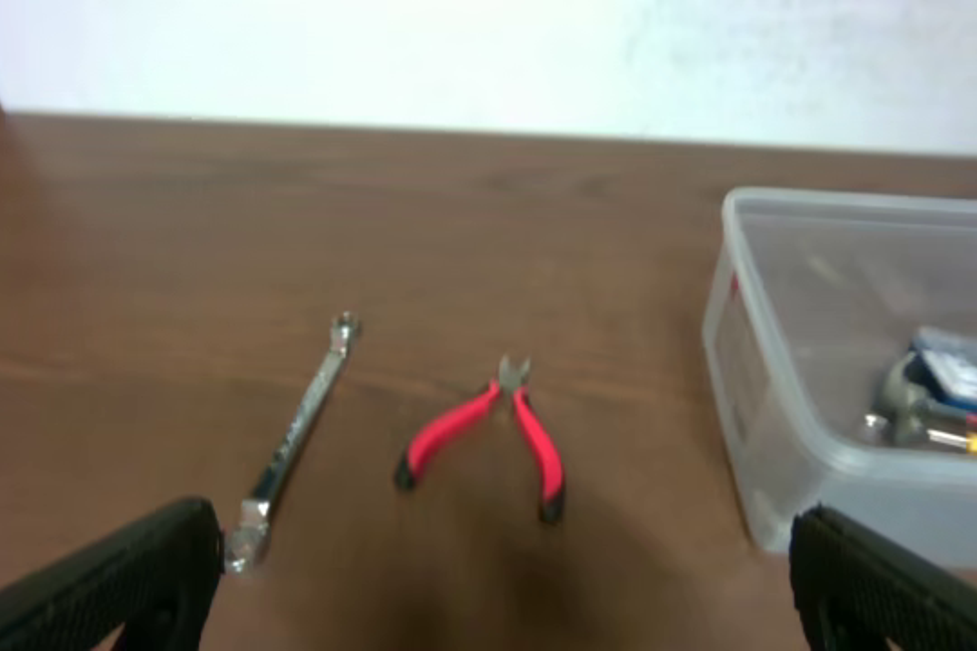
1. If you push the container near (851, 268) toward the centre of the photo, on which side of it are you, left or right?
right
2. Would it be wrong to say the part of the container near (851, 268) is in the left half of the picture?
yes
